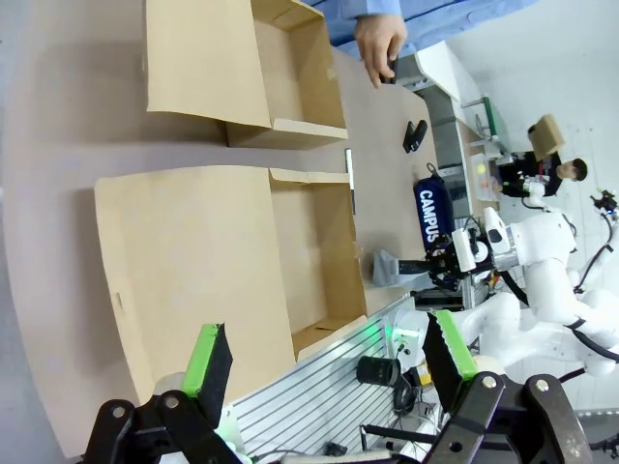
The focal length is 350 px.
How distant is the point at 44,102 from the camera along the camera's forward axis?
27.6cm

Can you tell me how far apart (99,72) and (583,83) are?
126.91 inches

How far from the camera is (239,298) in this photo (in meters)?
0.363

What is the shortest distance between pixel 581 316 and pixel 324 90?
25.85 inches

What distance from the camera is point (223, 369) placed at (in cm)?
12.5

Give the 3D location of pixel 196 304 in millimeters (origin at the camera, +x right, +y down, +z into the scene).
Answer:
(-110, 66, 326)

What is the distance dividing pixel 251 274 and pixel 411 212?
2.176ft

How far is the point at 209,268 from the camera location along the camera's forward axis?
34.2cm

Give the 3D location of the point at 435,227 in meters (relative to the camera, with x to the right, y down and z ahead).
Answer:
(0.367, -0.028, 0.976)

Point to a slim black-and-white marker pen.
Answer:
[351,180]

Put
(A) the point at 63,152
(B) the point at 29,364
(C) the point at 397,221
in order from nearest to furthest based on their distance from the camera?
(B) the point at 29,364
(A) the point at 63,152
(C) the point at 397,221

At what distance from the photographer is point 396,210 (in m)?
0.863

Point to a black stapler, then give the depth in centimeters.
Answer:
(415, 135), 95.8 centimeters

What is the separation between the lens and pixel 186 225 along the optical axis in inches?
12.97

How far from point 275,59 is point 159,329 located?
47.8 centimetres

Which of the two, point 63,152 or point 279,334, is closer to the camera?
point 63,152

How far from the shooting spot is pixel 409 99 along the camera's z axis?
3.374 ft

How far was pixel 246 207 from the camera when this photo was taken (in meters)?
0.383

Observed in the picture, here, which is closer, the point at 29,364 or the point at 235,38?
the point at 29,364
